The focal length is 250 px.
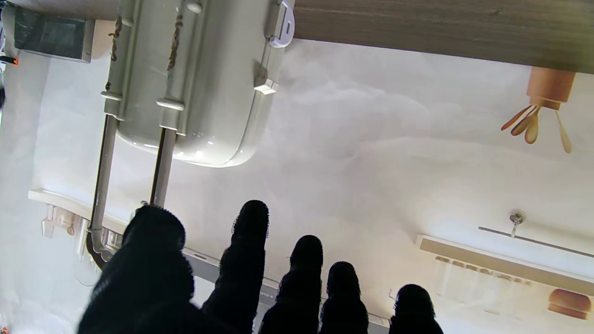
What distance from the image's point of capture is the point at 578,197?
1.307 feet

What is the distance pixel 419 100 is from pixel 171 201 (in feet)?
1.933

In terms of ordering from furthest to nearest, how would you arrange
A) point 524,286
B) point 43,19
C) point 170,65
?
point 43,19 → point 524,286 → point 170,65

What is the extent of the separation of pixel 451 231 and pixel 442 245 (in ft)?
0.096

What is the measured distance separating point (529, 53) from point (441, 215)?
29.7 cm

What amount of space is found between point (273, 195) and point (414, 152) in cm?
29.3

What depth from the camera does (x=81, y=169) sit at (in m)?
0.764

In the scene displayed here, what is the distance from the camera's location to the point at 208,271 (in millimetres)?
572

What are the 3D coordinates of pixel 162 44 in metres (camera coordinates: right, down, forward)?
(-0.125, -0.134, 0.250)

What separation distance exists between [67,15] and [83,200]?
0.552 meters

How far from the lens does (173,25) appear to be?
0.241 metres

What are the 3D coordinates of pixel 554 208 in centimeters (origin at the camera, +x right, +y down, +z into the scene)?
(43.6, 4.6, 40.6)

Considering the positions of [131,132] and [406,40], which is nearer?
[131,132]

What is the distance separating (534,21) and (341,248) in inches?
17.96

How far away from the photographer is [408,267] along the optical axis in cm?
46.6

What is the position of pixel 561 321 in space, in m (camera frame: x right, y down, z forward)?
(0.448, 0.230, 0.402)

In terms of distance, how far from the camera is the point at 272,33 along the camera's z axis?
0.721 feet

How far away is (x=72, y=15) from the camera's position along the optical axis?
0.722m

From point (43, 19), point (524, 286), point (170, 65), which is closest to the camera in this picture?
point (170, 65)

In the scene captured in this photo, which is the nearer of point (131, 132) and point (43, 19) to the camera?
point (131, 132)

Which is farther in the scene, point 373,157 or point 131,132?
point 373,157

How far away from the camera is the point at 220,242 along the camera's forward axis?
573mm

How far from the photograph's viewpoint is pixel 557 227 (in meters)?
0.405
